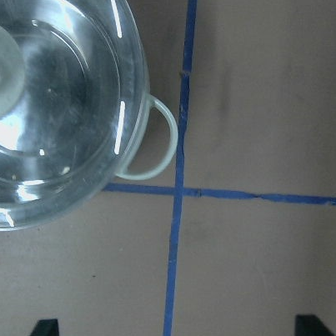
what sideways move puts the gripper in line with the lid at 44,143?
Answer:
12 cm left.
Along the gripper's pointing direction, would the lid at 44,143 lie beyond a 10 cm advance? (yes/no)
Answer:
Yes.
